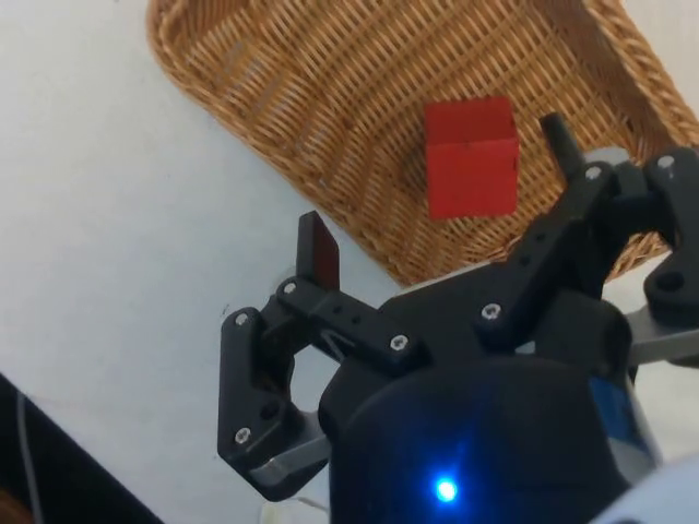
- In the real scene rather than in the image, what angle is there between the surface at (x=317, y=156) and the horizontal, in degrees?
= 65
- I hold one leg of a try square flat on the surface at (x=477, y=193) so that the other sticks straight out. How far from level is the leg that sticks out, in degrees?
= 87
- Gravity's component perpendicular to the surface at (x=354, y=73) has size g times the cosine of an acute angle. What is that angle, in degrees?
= 3
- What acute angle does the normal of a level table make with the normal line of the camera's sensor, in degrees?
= 40
